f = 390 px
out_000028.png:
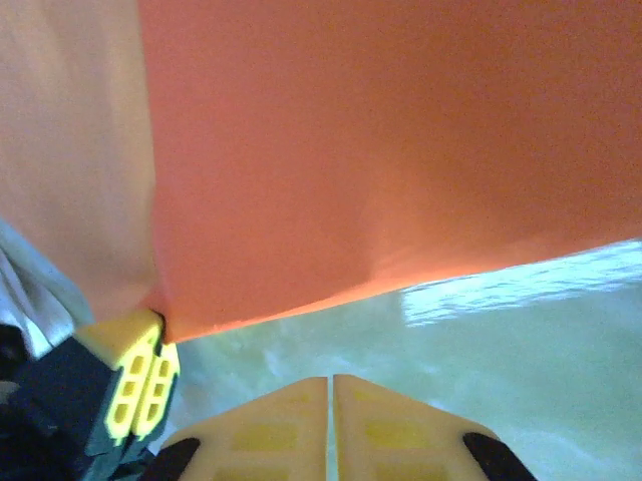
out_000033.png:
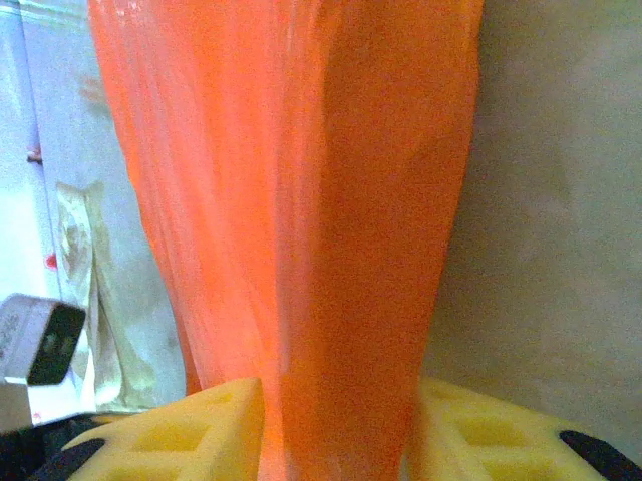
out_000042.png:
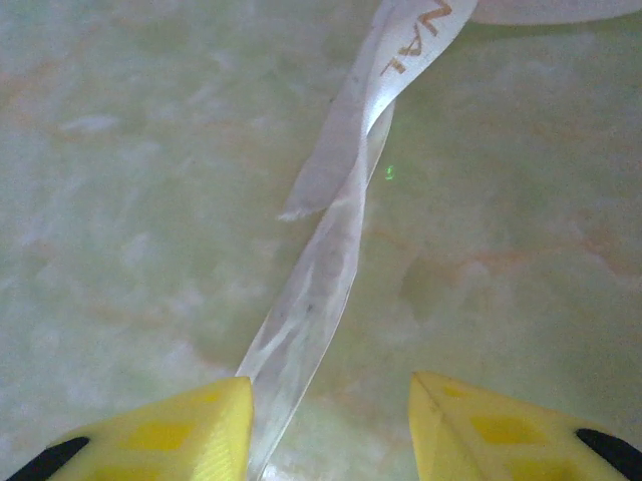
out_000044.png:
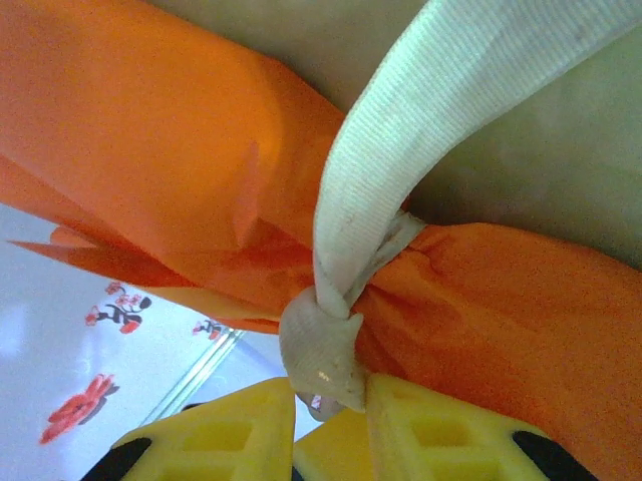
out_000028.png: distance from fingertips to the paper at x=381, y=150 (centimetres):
7.6
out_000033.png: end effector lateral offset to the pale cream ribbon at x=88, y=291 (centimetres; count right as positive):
-23.6
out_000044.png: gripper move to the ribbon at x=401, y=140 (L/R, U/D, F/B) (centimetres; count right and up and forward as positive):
[1.4, 5.8, 1.0]
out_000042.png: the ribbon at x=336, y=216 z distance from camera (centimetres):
13.9
